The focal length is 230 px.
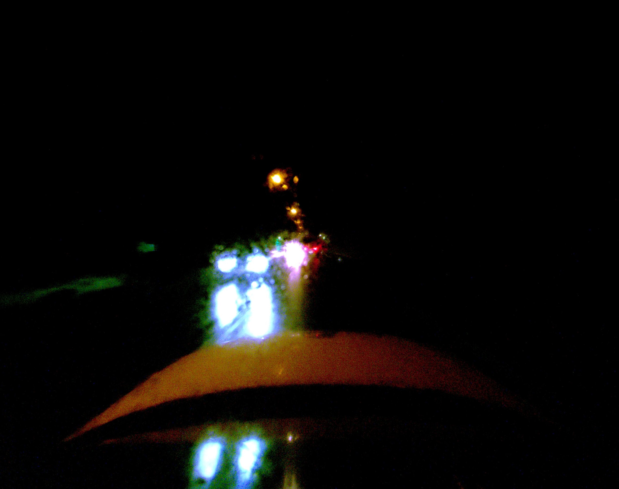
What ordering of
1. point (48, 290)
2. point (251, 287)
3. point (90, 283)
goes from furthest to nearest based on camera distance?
1. point (251, 287)
2. point (90, 283)
3. point (48, 290)

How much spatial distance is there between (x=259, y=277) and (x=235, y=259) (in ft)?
5.23

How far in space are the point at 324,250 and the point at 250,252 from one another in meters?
17.1

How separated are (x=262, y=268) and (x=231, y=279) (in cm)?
171

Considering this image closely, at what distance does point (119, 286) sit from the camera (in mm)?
7711

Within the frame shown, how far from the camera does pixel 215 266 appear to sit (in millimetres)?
15148

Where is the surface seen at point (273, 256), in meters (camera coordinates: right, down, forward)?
(-2.29, 0.75, 13.09)

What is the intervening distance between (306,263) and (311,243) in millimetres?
2588

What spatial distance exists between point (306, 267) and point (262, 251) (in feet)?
53.8

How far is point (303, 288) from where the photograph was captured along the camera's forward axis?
8.28m

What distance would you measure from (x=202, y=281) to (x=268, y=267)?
12.1 ft

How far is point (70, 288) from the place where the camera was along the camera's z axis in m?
6.31

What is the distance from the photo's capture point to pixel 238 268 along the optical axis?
12.5m

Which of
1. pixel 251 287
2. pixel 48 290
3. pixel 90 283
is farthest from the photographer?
pixel 251 287

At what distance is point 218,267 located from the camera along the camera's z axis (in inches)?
603

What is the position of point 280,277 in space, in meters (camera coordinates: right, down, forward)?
(-1.56, 1.58, 10.95)

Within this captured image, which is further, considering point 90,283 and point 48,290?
point 90,283

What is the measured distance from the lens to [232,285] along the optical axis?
12107mm

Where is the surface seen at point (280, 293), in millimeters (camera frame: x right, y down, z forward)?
(-1118, 1662, 7686)

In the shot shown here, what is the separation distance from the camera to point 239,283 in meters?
12.4

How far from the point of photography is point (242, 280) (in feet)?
41.1
